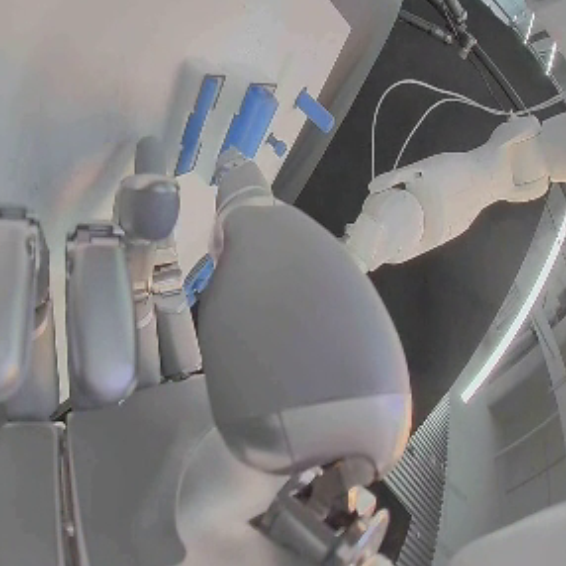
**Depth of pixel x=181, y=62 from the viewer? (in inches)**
The depth is 4.0 in.

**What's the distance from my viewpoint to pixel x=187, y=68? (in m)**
Maybe 0.107 m.

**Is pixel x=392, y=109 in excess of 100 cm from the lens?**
Nope.

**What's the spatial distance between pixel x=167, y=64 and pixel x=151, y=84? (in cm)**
approx 1.1 cm

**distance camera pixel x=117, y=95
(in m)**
Depth: 0.082 m.

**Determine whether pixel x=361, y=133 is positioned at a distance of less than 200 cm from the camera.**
Yep.

